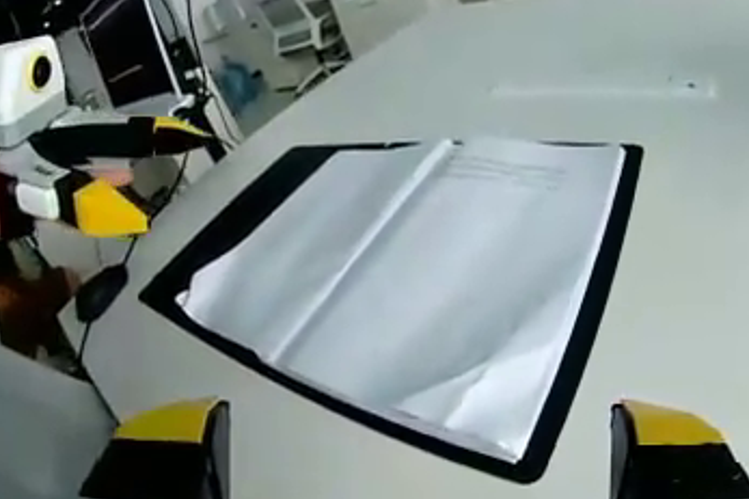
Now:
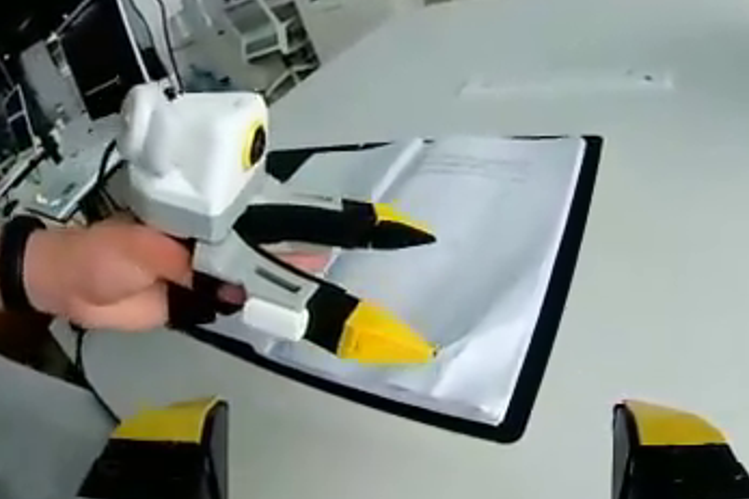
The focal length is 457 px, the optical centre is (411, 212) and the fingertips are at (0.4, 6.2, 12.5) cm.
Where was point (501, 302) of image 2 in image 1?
[527, 325]
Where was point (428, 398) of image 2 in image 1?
[441, 428]
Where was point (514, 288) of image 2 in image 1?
[543, 310]
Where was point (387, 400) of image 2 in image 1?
[397, 426]
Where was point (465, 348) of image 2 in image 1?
[483, 377]
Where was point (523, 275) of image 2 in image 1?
[553, 295]
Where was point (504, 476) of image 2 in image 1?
out of view
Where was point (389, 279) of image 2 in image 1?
[408, 289]
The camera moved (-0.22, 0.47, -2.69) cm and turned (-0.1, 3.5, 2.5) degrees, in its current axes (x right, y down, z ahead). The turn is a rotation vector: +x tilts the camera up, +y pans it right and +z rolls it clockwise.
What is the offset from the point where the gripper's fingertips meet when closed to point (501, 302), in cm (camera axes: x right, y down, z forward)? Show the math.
Match in image 1: (527, 325)
Lens distortion: too large to triangulate
Estimated depth ≈ 29.7 cm
Right of the camera ≈ 6.0 cm
Down from the camera ≈ 6.0 cm
From the fingertips = (right, down, depth) − fingertips = (6.0, 6.0, 29.7) − (0.4, 6.2, 12.5) = (5.6, -0.2, 17.2) cm
Between the fingers? no
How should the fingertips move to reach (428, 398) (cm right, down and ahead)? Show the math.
Match in image 1: (441, 428)
Lens distortion: too large to triangulate
Estimated depth ≈ 25.6 cm
Right of the camera ≈ 1.0 cm
Down from the camera ≈ 11.1 cm
From the fingertips = (right, down, depth) − fingertips = (1.0, 11.1, 25.6) − (0.4, 6.2, 12.5) = (0.6, 4.9, 13.1) cm
Between the fingers? no
